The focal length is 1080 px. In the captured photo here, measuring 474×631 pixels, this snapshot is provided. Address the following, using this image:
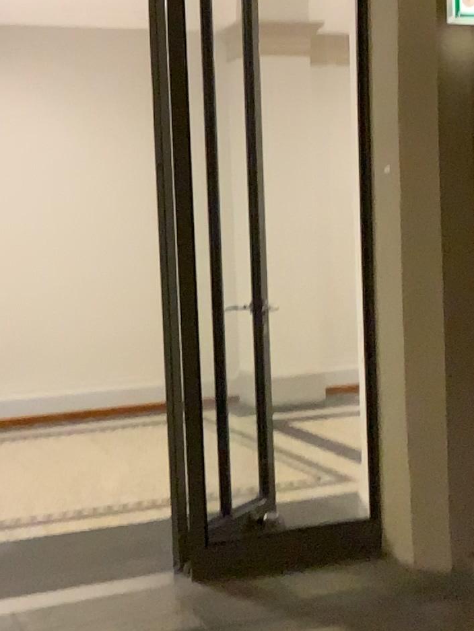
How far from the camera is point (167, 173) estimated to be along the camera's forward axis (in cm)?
422

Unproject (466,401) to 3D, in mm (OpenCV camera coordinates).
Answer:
(929, 348, 4414)

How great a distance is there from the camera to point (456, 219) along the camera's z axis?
4.34 metres

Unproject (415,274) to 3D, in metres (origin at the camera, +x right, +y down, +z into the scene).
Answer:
(0.72, -0.16, 4.35)

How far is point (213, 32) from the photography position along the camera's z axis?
4.68 m

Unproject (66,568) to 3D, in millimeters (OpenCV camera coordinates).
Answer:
(-697, 1036, 4401)

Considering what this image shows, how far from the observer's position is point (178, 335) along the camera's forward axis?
4.32 meters

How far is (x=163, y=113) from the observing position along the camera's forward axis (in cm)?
421

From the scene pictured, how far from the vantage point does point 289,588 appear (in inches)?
165

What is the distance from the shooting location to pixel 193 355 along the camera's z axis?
4330 millimetres

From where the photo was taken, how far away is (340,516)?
4.76 metres

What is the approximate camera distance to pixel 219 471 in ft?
14.7
